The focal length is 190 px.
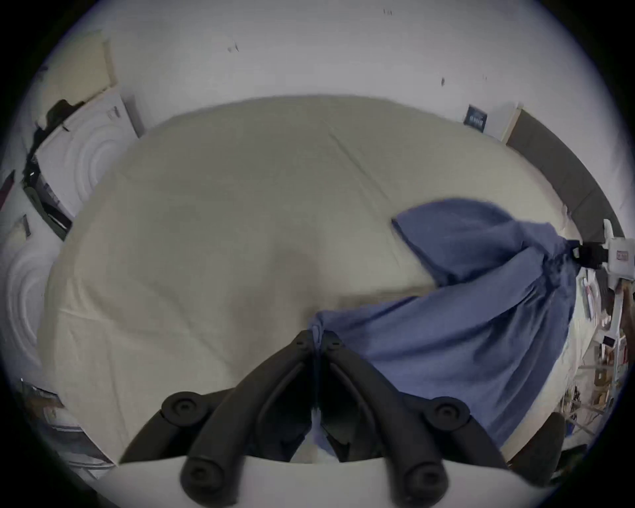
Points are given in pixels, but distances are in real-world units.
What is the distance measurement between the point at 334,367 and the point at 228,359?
11.4 cm

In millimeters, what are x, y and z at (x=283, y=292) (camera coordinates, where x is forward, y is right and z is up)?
(170, -32, -35)

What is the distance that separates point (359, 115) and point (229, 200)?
482mm

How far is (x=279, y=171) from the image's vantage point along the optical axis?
0.867ft

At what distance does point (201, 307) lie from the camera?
0.159 meters

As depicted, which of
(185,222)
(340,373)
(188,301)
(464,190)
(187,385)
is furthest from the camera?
(464,190)

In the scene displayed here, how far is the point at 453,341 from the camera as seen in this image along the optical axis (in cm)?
14.2

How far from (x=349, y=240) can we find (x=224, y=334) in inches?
6.20

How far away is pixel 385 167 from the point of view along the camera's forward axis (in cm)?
28.3

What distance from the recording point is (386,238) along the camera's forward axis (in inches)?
8.06

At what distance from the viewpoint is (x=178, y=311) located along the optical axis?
0.155 m

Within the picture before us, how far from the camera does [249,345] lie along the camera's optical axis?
0.146 meters

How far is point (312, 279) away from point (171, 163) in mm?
423

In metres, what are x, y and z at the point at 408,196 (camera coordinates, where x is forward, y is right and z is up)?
(0.245, 0.132, 0.084)

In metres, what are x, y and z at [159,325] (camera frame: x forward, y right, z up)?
(0.145, -0.170, -0.076)

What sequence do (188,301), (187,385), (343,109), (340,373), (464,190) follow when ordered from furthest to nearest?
(343,109) > (464,190) > (188,301) > (187,385) > (340,373)

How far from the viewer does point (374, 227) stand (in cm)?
21.2

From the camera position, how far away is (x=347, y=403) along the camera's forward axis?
0.063 metres

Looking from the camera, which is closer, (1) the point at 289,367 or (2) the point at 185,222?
(1) the point at 289,367

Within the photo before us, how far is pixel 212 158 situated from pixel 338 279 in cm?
33.1

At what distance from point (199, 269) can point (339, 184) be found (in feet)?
0.685

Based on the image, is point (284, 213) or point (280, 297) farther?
point (284, 213)

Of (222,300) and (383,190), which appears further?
(383,190)
